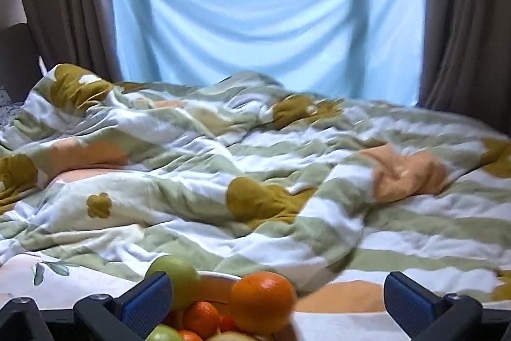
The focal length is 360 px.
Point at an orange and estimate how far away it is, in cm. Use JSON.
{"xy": [261, 304], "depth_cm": 27.3}
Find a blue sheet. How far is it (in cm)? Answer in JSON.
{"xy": [319, 14], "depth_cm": 125.6}
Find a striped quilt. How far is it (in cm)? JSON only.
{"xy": [239, 176], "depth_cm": 75.9}
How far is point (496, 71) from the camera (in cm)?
105.7
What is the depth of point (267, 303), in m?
0.27
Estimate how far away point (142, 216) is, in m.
0.73
